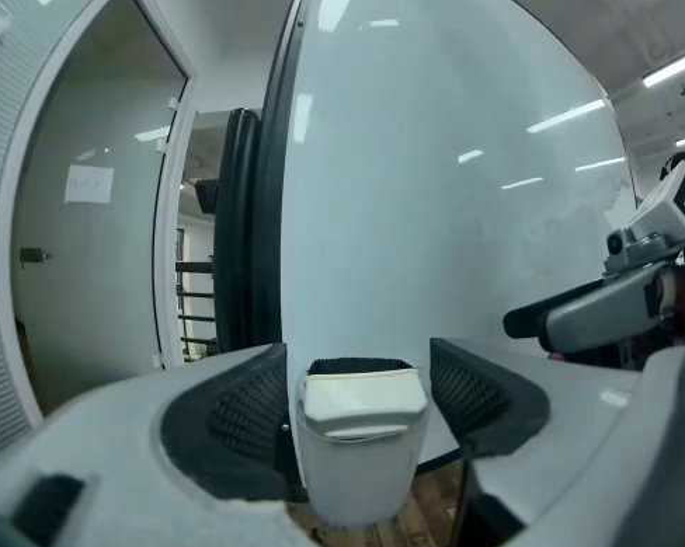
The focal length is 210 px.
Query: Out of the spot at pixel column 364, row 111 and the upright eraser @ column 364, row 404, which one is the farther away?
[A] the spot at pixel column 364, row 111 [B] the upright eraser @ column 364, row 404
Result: [A]
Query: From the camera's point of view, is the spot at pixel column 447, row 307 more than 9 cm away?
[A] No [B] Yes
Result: [B]
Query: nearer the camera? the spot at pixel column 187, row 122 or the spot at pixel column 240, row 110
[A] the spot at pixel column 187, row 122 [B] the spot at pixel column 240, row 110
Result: [B]
